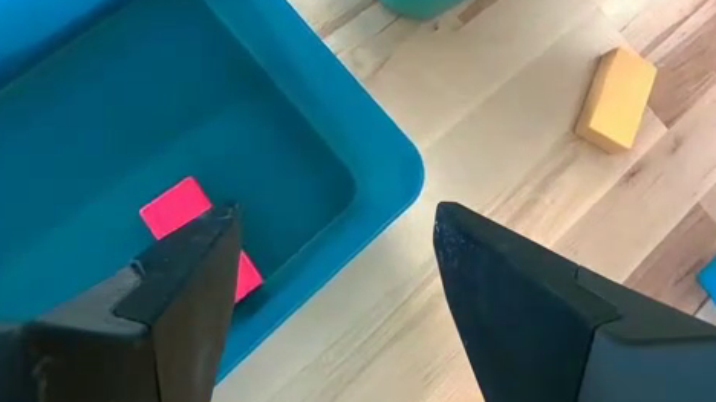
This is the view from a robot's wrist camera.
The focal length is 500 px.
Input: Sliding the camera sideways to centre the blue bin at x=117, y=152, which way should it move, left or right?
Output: left
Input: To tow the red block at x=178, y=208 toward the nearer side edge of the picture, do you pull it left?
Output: yes
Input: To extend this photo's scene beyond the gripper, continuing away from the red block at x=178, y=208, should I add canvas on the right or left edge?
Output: right
